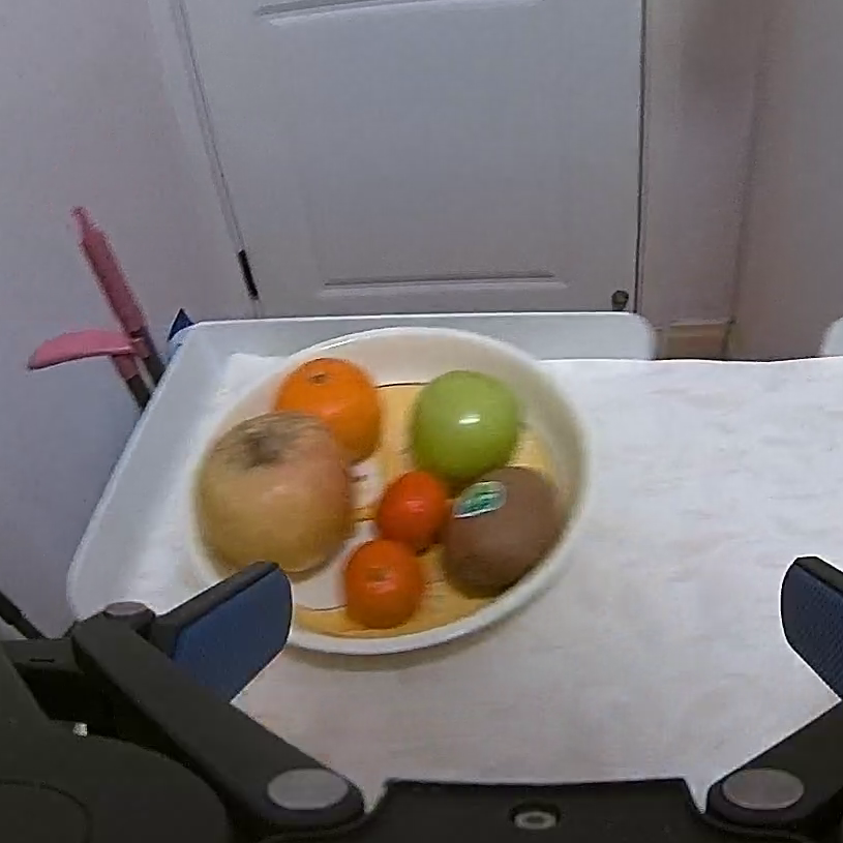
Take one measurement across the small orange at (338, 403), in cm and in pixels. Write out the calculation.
Actual size ≈ 5.4 cm
Endpoints: (292, 371), (379, 431)
Apparent size = √((379 − 292)² + (431 − 371)²) = 106 px
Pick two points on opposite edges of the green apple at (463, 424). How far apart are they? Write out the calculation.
Actual size ≈ 5.3 cm
Endpoints: (413, 450), (515, 398)
Apparent size = √((515 − 413)² + (450 − 398)²) = 114 px
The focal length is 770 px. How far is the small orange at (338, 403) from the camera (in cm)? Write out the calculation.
Distance from the camera = focal length × actual size / apparent size = 770 × 5.4 / 106 = 39.2 cm
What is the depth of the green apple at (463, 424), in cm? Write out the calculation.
Distance from the camera = focal length × actual size / apparent size = 770 × 5.3 / 114 = 35.8 cm
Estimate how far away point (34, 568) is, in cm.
84.0
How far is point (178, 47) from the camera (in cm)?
110.7
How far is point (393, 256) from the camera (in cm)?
141.7
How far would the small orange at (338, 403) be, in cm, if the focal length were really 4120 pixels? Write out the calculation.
Distance from the camera = focal length × actual size / apparent size = 4120 × 5.4 / 106 = 209.9 cm
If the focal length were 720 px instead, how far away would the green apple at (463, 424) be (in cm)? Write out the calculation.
Distance from the camera = focal length × actual size / apparent size = 720 × 5.3 / 114 = 33.5 cm
